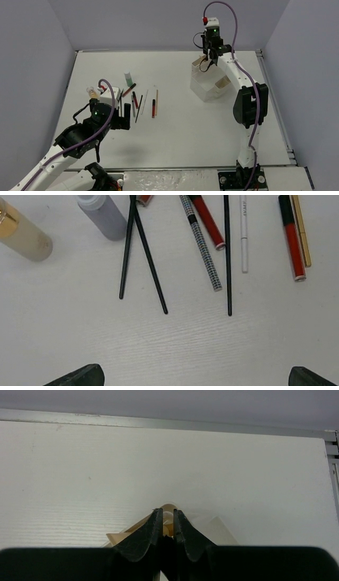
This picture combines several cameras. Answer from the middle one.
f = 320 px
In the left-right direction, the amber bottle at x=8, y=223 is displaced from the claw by 18.5 cm to the left.
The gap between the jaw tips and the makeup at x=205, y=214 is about 26.7 cm.
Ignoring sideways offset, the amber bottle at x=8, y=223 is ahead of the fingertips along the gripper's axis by 18.8 cm.
